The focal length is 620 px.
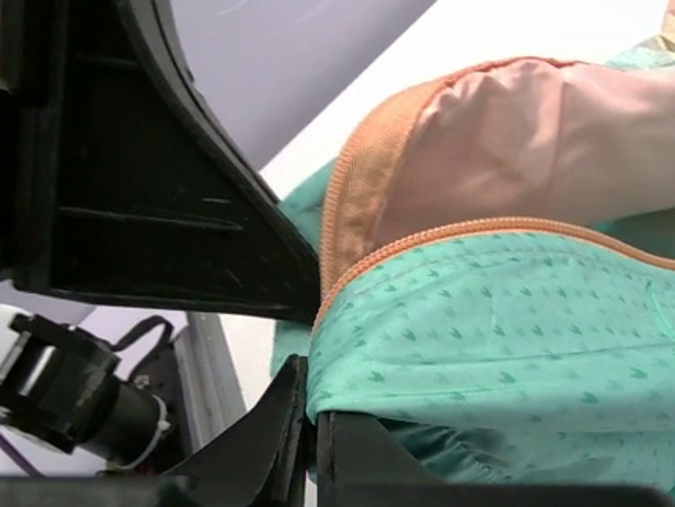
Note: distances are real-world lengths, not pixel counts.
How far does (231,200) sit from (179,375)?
16.50 inches

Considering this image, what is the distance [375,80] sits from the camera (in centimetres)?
68.0

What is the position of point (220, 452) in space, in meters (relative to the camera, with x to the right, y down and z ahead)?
(-0.017, 0.028, 0.086)

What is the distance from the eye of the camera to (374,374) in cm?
11.4

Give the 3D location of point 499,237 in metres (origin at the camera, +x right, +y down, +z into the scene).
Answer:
(0.039, -0.004, 0.149)

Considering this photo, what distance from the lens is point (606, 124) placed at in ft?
0.672

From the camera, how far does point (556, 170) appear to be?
0.651 feet

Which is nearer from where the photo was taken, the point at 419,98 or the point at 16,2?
the point at 16,2

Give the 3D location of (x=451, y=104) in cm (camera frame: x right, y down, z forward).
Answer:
(3.1, -4.0, 17.1)

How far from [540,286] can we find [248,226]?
8.2cm

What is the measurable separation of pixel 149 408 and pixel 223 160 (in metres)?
0.376

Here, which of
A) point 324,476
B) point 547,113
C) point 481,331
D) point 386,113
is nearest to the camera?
point 324,476

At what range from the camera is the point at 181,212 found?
0.172 metres

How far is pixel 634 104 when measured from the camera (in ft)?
0.695

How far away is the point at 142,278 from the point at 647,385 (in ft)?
0.431

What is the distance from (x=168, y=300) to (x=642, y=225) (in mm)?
237

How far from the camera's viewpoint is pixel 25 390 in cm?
41.1

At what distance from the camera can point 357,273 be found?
0.472 ft

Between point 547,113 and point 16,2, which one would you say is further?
point 547,113

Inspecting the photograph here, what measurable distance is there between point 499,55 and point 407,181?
0.429 meters

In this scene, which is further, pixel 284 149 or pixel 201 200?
pixel 284 149

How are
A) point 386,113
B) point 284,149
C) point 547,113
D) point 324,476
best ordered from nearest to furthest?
point 324,476
point 386,113
point 547,113
point 284,149

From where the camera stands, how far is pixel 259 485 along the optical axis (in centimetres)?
7.2
